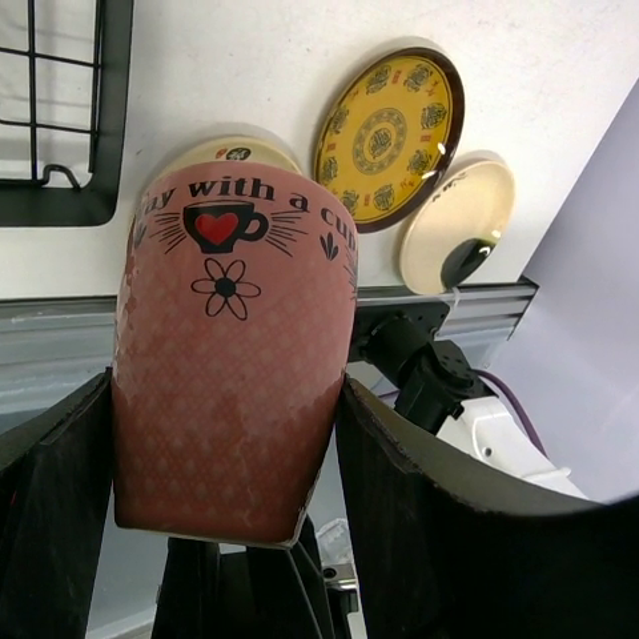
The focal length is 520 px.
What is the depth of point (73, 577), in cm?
10.6
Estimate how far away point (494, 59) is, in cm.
44.2
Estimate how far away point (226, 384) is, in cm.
11.2
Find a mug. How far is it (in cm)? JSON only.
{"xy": [236, 306], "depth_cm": 11.7}
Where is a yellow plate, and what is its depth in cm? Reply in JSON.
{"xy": [390, 133], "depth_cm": 42.7}
